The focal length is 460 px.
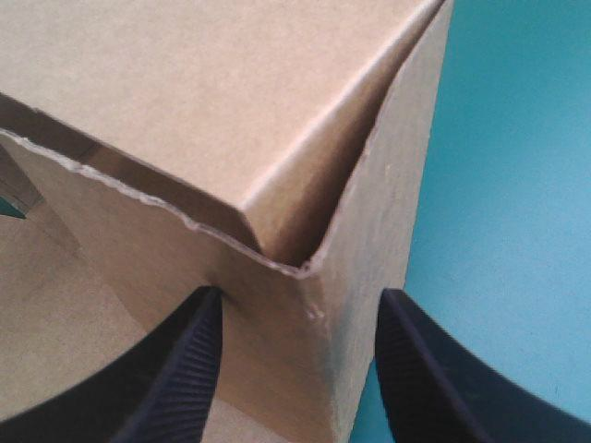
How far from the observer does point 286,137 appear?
9.5cm

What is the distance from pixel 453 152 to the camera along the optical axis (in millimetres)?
297

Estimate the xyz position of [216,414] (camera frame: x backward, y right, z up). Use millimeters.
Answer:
(-259, -44, -121)

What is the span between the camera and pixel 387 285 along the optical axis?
200 mm

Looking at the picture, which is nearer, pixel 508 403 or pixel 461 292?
pixel 508 403

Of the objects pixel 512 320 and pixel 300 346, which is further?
pixel 512 320

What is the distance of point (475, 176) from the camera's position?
0.942ft

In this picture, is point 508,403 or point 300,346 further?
point 300,346

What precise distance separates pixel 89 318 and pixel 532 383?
0.881 ft

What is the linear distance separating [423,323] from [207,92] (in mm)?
71

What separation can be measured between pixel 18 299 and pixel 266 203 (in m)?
0.31

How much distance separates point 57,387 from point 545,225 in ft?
1.03

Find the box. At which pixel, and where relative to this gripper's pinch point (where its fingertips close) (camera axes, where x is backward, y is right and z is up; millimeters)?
(186,92), offset (15, -27, 57)

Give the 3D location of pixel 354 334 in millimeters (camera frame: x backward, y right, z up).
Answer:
(-155, 20, -46)

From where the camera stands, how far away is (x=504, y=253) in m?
0.26

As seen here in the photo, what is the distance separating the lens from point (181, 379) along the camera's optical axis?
0.277 feet

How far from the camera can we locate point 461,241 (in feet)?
0.89

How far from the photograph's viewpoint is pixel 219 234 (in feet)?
0.32
